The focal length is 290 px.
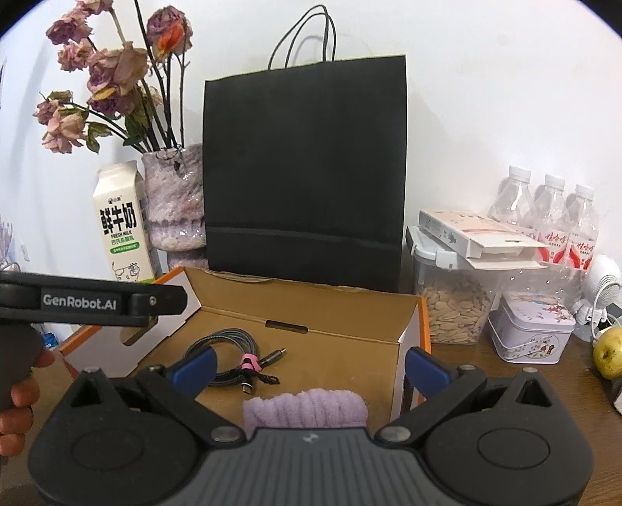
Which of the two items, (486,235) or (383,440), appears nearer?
(383,440)

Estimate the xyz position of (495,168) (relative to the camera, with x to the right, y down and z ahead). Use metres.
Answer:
(0.250, -0.153, 0.315)

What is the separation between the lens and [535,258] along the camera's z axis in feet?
0.975

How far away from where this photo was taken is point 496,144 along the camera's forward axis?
0.300 m

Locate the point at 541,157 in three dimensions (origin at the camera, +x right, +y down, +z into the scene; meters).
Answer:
(0.321, -0.172, 0.280)

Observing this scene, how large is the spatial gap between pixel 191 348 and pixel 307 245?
18.0cm

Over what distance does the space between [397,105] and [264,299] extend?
0.877 ft

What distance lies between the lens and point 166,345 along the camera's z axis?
0.327m

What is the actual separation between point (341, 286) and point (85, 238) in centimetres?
75.0

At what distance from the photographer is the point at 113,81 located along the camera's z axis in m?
0.209

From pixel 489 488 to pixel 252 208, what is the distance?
0.336 meters

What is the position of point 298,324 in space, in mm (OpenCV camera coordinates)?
(-17, 54, 359)

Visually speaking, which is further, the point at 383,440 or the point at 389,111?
the point at 389,111

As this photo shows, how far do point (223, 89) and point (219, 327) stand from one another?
303 millimetres

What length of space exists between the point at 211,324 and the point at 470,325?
12.96 inches

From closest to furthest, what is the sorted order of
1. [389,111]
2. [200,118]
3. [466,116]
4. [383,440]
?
[383,440] < [389,111] < [466,116] < [200,118]

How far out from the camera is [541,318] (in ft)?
0.838

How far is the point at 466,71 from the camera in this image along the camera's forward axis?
0.267m

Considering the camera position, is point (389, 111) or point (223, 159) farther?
point (223, 159)

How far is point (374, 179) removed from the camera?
265mm

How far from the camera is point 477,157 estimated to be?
318 millimetres

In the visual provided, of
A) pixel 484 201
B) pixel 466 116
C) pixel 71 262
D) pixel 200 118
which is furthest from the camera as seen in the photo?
pixel 71 262

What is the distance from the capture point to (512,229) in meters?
0.292
